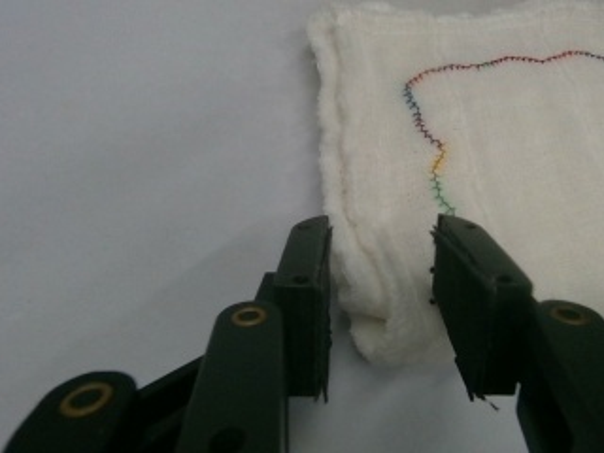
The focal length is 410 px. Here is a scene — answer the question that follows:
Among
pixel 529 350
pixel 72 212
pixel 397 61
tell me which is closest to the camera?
pixel 529 350

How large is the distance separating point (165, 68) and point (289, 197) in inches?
2.81

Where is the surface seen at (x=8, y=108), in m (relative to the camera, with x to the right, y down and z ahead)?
(-0.096, -0.039, 0.144)

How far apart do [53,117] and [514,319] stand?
0.150 metres

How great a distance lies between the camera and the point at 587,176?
114 millimetres

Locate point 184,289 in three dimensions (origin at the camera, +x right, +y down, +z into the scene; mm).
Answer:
(-33, 18, 119)

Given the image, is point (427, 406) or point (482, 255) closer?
point (482, 255)

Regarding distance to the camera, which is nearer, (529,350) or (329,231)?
(529,350)

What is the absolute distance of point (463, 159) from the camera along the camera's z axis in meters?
0.116

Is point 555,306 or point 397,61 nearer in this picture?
point 555,306

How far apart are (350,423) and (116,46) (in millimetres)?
155

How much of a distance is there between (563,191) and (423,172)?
0.041 m

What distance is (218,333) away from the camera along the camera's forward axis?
6.4cm

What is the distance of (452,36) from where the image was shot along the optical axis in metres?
0.156

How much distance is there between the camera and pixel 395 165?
0.116m

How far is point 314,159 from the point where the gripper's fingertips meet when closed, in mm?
46

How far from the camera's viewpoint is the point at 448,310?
0.083 m

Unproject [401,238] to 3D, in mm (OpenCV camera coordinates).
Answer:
(24, 3, 98)

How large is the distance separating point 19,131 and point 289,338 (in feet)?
0.403

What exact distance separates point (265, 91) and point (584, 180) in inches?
4.41

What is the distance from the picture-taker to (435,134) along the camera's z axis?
0.130 m

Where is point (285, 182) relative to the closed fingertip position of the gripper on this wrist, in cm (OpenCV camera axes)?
(-2.5, -2.2, 2.6)

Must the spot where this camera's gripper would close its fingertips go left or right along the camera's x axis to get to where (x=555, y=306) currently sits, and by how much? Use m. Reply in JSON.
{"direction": "right", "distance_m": 0.022}

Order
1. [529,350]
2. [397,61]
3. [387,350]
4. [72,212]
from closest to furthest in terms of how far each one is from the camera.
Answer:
[529,350] → [387,350] → [72,212] → [397,61]

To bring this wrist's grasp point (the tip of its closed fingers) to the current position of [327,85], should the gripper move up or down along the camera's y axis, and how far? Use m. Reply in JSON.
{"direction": "up", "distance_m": 0.057}

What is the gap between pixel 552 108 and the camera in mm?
137

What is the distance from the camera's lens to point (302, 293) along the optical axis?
7.0 cm
